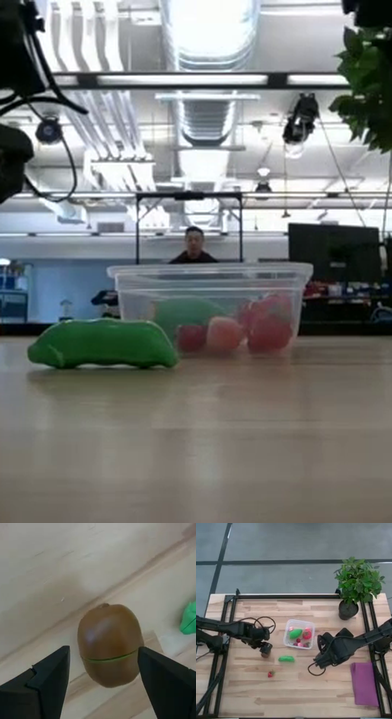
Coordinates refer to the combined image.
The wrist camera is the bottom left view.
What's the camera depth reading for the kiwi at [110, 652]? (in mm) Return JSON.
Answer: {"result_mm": 135}
